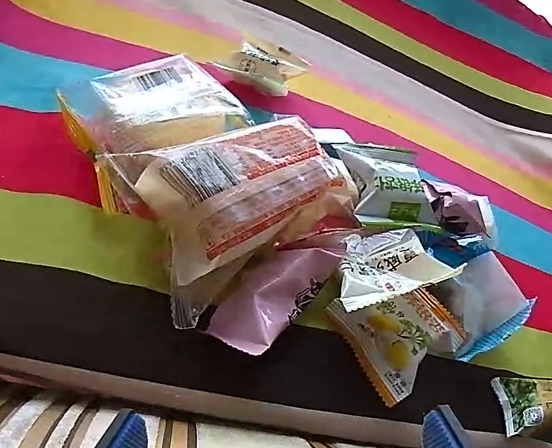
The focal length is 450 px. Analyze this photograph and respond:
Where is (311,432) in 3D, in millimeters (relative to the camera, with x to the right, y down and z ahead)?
(17, 96, 192)

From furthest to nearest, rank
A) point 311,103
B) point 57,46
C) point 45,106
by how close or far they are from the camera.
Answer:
1. point 311,103
2. point 57,46
3. point 45,106

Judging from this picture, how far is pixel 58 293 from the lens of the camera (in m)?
0.18

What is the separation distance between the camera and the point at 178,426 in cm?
16.8

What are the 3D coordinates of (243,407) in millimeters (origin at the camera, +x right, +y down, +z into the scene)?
(-14, 79, 183)

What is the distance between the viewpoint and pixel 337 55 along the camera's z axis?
44.4 centimetres

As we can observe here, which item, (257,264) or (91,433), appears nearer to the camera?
(91,433)

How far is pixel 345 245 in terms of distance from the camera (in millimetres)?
229

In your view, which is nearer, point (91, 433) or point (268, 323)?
point (91, 433)

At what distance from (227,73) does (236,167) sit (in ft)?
0.52

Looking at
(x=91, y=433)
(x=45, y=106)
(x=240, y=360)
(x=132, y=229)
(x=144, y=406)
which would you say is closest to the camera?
(x=91, y=433)

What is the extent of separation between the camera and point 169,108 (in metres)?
0.23

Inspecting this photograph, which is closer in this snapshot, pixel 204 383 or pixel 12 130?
pixel 204 383

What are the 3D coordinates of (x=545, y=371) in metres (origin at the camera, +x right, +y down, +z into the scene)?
(0.201, 0.102, 0.276)

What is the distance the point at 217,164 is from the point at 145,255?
60 millimetres

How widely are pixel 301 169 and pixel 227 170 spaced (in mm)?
40

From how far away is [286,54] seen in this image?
35.5 cm

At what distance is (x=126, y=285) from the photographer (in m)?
0.20

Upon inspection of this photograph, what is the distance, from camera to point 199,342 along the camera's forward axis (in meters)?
0.20

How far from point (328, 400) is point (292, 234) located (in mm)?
81

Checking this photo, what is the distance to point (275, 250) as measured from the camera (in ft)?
0.70

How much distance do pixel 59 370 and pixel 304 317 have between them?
0.397 feet

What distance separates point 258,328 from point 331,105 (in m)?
0.25
